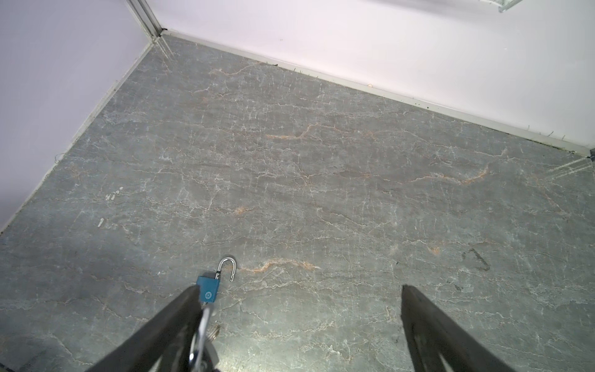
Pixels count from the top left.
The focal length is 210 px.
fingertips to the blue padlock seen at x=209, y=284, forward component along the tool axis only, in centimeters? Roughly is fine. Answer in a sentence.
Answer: In the pointing direction, the distance still to close between the jaws and the blue padlock seen at x=209, y=284 is 19 cm.
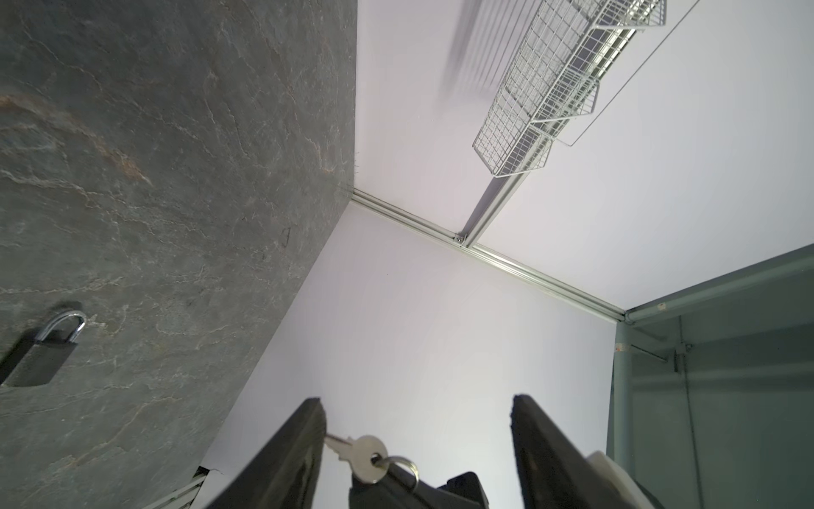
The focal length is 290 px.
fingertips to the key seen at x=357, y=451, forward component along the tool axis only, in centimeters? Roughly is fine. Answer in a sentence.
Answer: In the pointing direction, the distance still to close between the jaws and the key seen at x=357, y=451 is 1 cm.
